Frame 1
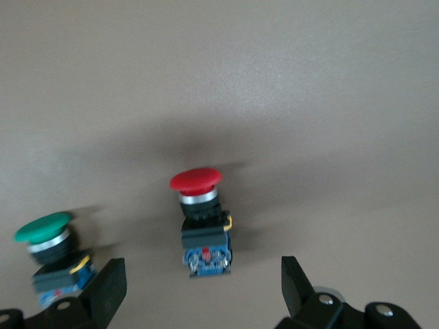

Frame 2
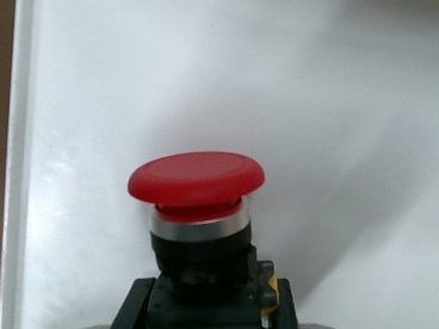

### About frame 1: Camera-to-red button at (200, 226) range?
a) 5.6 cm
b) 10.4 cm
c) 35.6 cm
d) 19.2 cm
d

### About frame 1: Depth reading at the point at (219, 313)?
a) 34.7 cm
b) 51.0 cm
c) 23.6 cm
c

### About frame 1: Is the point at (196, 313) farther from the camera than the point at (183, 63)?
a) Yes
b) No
a

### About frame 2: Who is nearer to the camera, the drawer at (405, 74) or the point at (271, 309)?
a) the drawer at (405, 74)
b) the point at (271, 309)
b

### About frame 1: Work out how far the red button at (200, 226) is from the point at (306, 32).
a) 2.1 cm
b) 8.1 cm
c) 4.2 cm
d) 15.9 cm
d

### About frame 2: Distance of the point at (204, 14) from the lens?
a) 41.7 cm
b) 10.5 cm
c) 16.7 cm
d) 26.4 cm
c

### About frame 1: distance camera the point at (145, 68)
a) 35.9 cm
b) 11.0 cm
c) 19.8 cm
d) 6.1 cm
c

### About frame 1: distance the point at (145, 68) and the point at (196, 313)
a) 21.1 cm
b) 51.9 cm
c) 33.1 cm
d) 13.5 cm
a

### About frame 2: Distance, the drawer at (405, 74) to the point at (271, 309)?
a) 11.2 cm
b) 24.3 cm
a

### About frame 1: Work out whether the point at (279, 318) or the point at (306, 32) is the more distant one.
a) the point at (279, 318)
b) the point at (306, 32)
a

